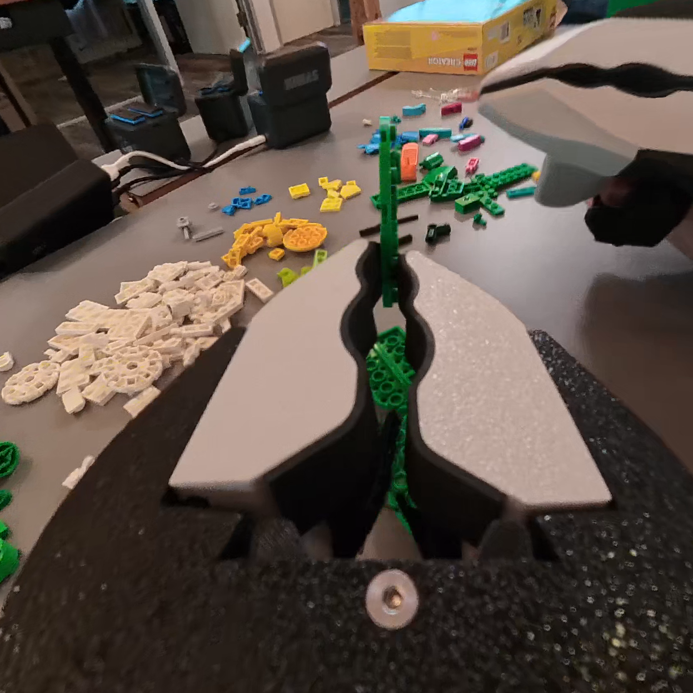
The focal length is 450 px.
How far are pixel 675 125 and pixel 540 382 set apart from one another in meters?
0.12

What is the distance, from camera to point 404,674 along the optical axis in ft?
0.16

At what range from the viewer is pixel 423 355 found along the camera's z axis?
95 millimetres

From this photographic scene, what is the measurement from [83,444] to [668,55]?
0.974 feet

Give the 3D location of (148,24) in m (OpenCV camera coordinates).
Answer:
(-1.533, -2.542, 3.361)

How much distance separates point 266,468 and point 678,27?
0.20 metres

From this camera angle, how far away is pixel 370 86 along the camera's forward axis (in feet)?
1.87

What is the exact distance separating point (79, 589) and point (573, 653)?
5.6cm

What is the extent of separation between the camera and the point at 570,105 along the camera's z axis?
0.13 metres

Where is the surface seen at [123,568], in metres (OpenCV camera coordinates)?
(-0.027, 0.026, 0.062)

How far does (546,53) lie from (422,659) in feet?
0.56

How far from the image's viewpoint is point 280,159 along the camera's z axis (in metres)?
0.44

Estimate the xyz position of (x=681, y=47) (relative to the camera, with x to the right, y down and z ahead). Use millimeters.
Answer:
(122, -109, 139)

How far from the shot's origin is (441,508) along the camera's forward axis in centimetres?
7.6

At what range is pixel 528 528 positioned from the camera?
0.206 ft

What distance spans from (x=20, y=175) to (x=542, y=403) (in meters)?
0.52

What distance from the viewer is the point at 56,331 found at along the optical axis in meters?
0.29

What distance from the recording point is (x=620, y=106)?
0.14 metres
